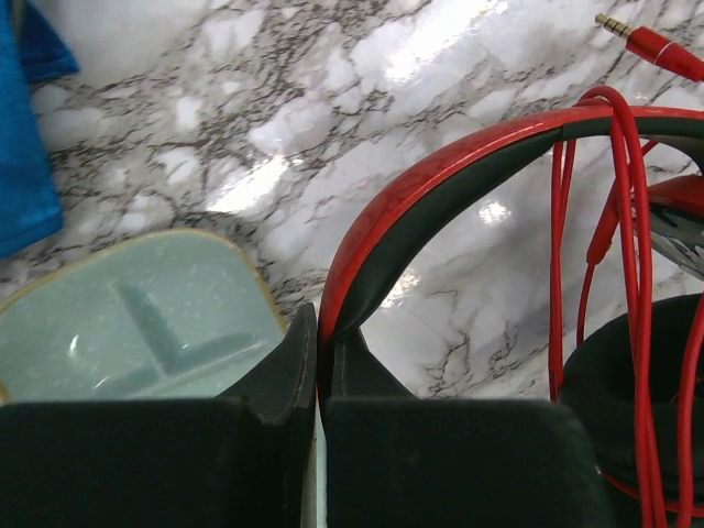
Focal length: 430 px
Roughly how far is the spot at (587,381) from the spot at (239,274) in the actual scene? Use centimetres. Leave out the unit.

15.6

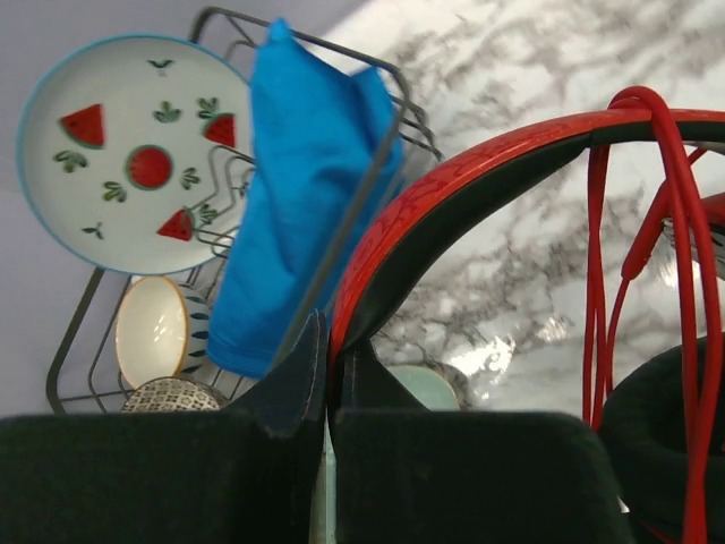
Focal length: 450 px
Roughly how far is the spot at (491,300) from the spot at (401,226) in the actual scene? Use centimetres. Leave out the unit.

25.7

